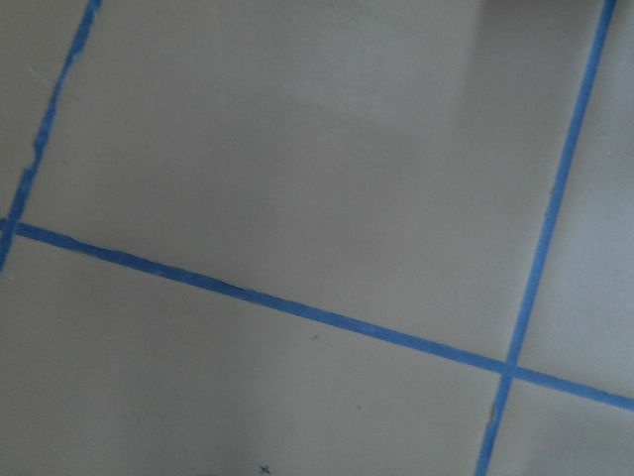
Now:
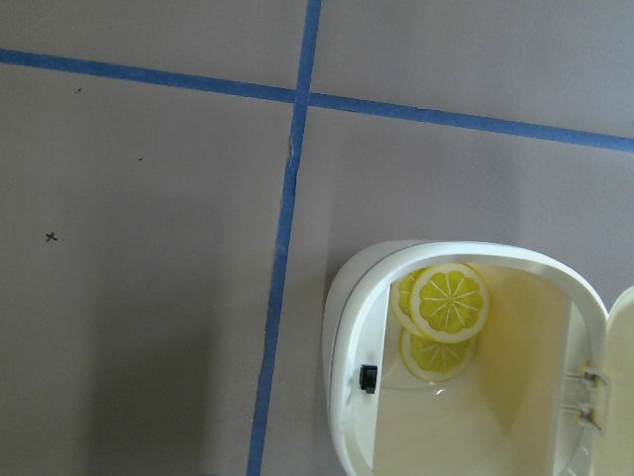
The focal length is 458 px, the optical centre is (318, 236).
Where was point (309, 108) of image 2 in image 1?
[514, 380]
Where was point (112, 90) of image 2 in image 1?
[345, 341]
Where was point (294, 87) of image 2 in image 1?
[504, 360]
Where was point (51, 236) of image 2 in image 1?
[264, 469]
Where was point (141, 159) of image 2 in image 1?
[359, 407]
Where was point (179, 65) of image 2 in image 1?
[407, 327]
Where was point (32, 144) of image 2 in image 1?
[264, 381]
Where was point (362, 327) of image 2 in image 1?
out of view
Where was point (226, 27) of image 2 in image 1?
[453, 298]
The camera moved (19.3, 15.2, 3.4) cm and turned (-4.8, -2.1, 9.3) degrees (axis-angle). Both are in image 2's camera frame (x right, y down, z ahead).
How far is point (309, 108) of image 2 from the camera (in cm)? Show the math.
Match in image 1: (514, 380)
Lens distortion: small
Without the rotation = (514, 380) rotated by (4.8, 2.1, -9.3) degrees = (548, 307)
Parallax in x = 548 − 309 = 239 px
Pixels from centre = 548 − 318 = 230 px
Depth = (focal length × move right − pixels from centre × move ahead) / parallax = (458 × 19.3 − 230 × 3.4) / 239 = (8839.4 − 782) / 239 = 8057.4 / 239 = 33.7 cm
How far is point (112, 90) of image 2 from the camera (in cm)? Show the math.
Match in image 1: (345, 341)
Lens distortion: small
Without the rotation = (345, 341) rotated by (4.8, 2.1, -9.3) degrees = (375, 295)
Parallax in x = 375 − 112 = 263 px
Pixels from centre = 375 − 318 = 57 px
Depth = (focal length × move right − pixels from centre × move ahead) / parallax = (458 × 19.3 − 57 × 3.4) / 263 = (8839.4 − 193.8) / 263 = 8645.6 / 263 = 32.9 cm
